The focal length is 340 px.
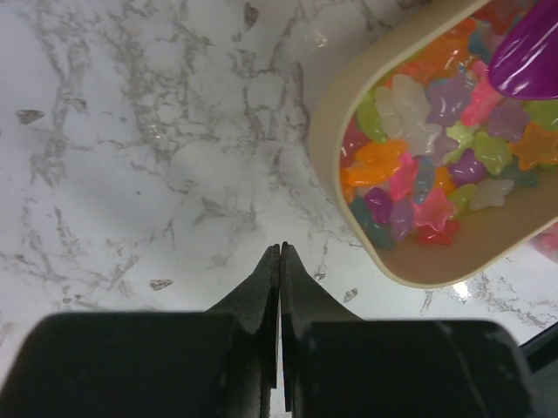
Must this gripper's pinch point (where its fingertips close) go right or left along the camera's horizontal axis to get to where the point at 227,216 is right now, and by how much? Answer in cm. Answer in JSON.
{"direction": "left", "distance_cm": 2.5}

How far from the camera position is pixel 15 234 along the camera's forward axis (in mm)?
145

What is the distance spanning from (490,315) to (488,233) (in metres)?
0.107

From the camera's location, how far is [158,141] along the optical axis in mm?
142

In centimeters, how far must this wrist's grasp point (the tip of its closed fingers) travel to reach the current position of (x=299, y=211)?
2.8

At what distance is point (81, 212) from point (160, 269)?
4.4cm

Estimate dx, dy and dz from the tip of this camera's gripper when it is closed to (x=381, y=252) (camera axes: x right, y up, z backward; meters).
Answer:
(0.045, -0.001, -0.003)

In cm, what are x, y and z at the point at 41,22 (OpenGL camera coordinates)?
(-8.5, 6.6, -11.8)

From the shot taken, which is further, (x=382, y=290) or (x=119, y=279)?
(x=382, y=290)

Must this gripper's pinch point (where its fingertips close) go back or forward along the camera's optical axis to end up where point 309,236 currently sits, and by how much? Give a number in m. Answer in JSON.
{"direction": "forward", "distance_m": 0.027}

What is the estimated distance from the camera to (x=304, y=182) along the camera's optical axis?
16.3cm

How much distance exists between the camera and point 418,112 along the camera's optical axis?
13.7 cm

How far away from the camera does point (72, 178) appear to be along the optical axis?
141 mm

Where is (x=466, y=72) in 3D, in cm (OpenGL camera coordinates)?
(7.6, 5.7, -14.0)

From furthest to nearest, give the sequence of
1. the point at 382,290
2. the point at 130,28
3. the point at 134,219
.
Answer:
1. the point at 382,290
2. the point at 134,219
3. the point at 130,28

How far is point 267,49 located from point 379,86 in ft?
0.154

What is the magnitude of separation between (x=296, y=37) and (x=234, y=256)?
10.3 cm

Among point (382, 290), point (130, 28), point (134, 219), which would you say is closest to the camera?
point (130, 28)

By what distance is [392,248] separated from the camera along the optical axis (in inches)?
6.27

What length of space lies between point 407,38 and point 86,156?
129 mm

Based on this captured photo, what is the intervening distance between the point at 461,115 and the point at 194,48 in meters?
0.116

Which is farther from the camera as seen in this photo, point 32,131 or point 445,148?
point 445,148

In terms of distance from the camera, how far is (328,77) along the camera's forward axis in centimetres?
14.6

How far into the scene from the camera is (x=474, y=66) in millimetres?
140

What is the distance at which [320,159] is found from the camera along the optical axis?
13.2 centimetres

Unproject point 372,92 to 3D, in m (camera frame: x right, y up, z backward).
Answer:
(0.034, 0.045, -0.130)

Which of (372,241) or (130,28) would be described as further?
(372,241)
